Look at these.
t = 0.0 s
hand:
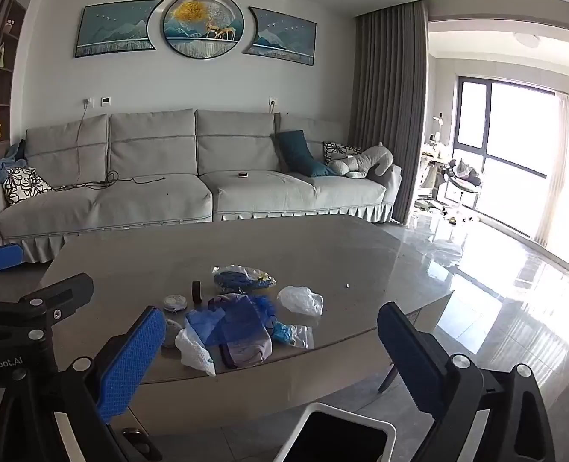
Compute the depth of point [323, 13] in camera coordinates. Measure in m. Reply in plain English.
Around 2.204m.
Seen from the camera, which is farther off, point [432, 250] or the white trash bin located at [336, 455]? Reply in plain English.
Point [432, 250] is deeper.
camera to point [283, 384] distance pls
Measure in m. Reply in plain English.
It's about 0.469m away.
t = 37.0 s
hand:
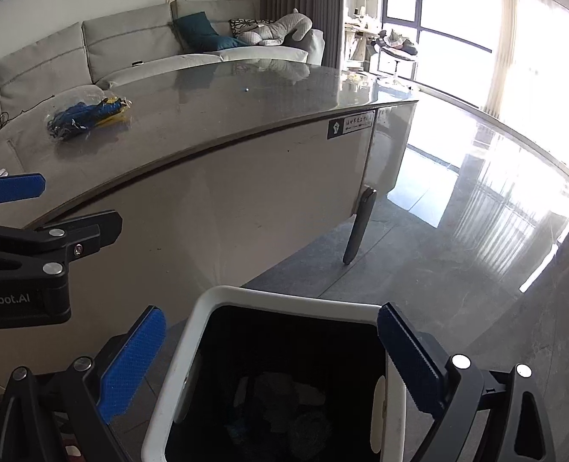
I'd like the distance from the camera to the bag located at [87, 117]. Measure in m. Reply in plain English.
I'd estimate 0.270m.
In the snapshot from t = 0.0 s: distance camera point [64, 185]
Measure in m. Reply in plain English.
It's about 1.396m away.
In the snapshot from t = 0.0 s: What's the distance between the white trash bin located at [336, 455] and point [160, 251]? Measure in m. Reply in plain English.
I'd say 0.735m.
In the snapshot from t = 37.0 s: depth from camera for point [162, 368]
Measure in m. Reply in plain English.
Depth: 0.435m.
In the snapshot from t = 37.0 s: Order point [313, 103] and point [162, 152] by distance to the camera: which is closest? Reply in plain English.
Pretty sure it's point [162, 152].
